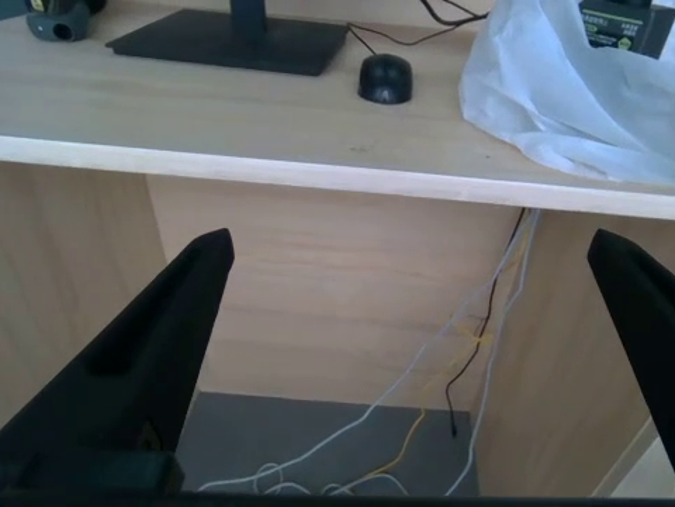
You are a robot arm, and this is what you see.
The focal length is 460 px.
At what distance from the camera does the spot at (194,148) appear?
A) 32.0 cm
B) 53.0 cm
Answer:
A) 32.0 cm
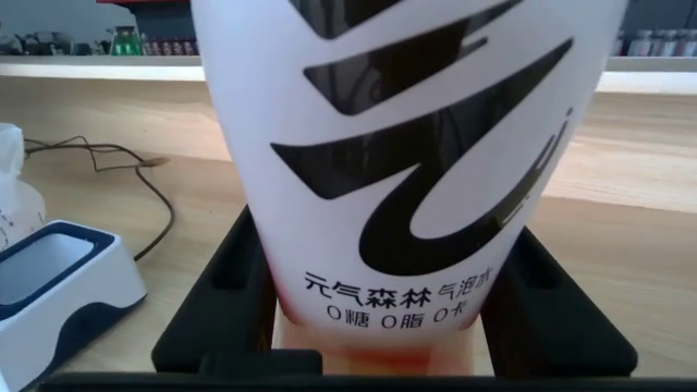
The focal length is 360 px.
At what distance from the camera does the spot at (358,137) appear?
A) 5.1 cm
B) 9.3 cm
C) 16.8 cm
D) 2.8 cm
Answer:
A) 5.1 cm
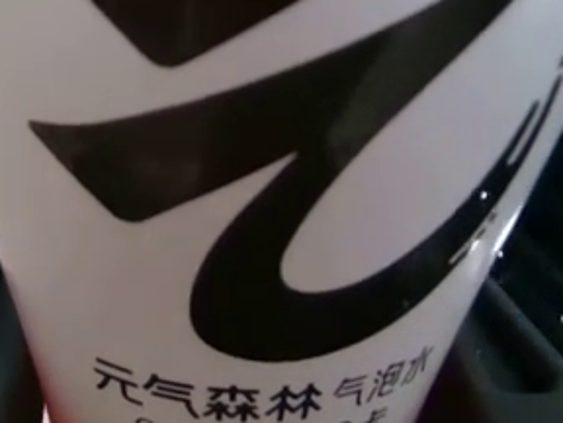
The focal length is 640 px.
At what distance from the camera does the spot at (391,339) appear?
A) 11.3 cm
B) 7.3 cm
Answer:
B) 7.3 cm
